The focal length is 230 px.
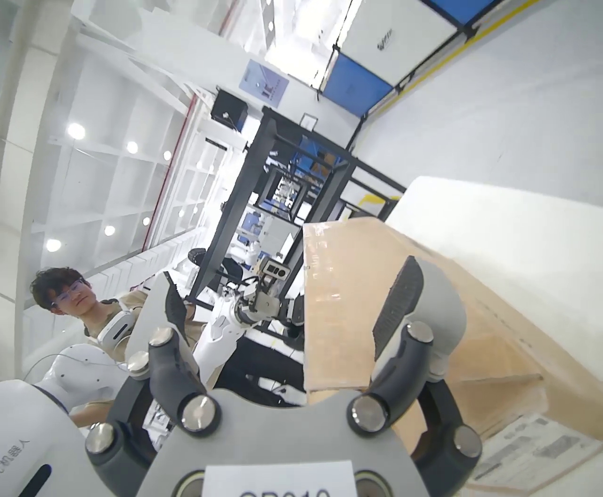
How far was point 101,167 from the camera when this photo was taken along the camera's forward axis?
3.728 m

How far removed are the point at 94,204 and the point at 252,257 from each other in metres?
3.874

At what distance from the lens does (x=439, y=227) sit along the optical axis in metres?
0.458

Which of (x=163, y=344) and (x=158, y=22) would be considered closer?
(x=163, y=344)

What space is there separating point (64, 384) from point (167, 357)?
61.8cm

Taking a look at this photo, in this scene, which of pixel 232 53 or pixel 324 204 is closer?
pixel 324 204

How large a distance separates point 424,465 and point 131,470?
78 millimetres

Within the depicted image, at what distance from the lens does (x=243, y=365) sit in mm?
931

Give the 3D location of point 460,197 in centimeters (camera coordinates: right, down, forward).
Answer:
(32.2, -10.4, 43.3)

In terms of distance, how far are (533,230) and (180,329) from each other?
40.2 centimetres

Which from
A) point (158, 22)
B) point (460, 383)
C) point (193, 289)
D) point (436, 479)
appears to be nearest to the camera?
point (436, 479)

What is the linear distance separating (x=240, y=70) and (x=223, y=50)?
367 mm

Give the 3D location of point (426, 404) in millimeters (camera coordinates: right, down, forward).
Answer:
(45, 53, 77)

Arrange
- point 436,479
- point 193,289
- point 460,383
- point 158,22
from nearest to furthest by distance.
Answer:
point 436,479, point 460,383, point 193,289, point 158,22

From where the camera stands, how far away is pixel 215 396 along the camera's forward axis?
0.203 feet

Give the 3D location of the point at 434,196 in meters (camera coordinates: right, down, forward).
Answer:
(0.317, -0.122, 0.512)

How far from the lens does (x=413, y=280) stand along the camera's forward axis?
0.086 m

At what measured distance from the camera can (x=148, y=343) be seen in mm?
77

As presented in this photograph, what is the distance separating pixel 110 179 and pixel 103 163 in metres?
0.329

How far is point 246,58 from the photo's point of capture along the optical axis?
3122mm

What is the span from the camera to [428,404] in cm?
7.6

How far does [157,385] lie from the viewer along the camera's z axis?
0.214ft

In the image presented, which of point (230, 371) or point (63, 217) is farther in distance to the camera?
point (63, 217)
